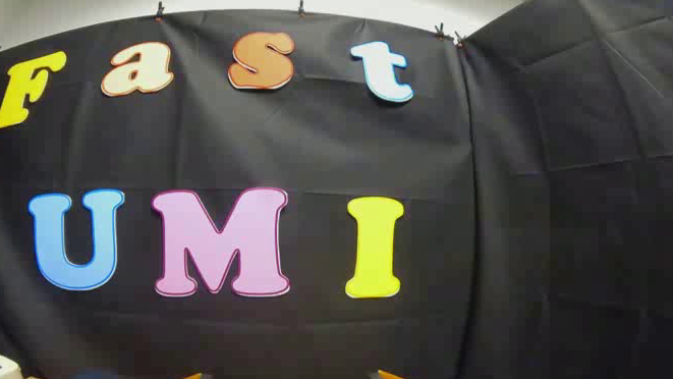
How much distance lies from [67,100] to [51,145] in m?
0.178

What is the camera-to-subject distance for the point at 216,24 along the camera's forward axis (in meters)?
0.925

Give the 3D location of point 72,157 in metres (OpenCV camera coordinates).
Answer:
(-0.743, -0.145, 0.742)

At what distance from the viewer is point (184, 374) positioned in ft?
2.257

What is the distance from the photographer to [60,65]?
2.573 feet

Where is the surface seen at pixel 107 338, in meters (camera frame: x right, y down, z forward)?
(-0.619, 0.446, 0.660)

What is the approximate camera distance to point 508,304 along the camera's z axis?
0.826m

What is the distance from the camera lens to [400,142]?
38.18 inches

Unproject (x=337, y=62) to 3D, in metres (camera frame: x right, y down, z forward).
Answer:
(0.015, -0.459, 0.983)

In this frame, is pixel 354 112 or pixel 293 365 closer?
pixel 293 365

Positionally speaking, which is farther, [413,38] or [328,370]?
[413,38]

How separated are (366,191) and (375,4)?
2.870ft

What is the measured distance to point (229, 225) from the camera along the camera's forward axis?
0.808m

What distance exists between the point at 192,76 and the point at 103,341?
2.978 feet

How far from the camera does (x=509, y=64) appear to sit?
913 millimetres

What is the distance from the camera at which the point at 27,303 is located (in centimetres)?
61.0

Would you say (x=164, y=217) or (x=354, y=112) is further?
(x=354, y=112)

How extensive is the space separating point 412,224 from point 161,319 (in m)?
0.747

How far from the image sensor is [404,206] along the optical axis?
92.6cm

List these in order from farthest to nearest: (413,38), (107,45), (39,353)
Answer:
1. (413,38)
2. (107,45)
3. (39,353)

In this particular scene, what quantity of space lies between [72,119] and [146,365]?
2.837ft

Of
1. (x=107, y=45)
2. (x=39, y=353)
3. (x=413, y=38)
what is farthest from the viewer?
(x=413, y=38)

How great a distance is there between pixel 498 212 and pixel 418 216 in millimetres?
255
